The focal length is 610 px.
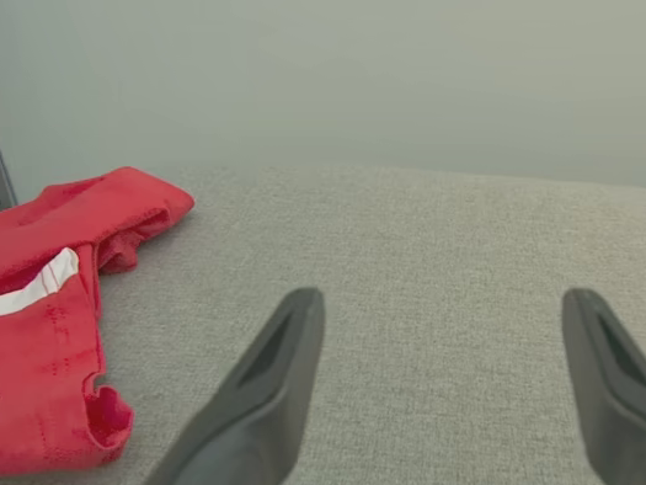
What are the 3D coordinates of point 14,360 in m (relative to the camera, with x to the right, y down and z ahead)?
(-0.136, 0.053, 0.285)

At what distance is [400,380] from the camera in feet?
0.88

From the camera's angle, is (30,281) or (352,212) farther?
(352,212)

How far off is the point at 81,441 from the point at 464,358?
161 mm

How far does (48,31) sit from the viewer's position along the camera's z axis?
2.706 ft

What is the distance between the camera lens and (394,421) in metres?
0.25

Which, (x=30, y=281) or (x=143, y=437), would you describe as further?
(x=30, y=281)

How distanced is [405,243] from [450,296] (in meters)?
0.06

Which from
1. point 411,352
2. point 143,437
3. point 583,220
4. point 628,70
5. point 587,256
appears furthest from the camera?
point 628,70

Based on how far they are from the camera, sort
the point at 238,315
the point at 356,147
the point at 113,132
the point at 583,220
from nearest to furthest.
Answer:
the point at 238,315
the point at 583,220
the point at 356,147
the point at 113,132

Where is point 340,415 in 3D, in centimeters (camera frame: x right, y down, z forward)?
(0.8, 7.3, 25.4)

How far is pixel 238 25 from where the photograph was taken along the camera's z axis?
768mm

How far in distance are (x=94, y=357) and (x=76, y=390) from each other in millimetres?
42

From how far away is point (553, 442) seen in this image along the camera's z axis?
231 mm

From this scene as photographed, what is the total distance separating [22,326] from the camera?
11.90 inches

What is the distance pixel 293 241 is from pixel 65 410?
7.02 inches

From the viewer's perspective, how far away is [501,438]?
0.773 feet

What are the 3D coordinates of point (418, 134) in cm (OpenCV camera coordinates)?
(12.6, -14.1, 78.6)

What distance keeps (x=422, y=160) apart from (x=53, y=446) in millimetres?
644

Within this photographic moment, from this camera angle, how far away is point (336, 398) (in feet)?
0.86

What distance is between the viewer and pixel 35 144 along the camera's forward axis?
91.4cm

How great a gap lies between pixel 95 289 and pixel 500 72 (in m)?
0.57

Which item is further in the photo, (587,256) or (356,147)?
(356,147)
